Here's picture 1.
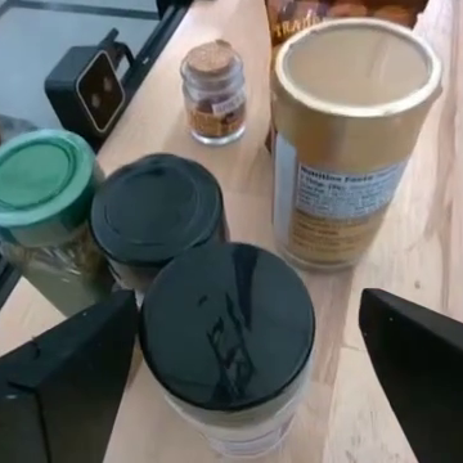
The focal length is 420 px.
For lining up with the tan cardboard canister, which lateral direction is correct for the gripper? Right
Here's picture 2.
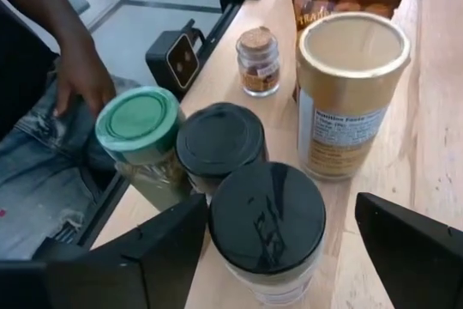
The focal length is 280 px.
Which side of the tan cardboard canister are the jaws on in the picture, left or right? Left
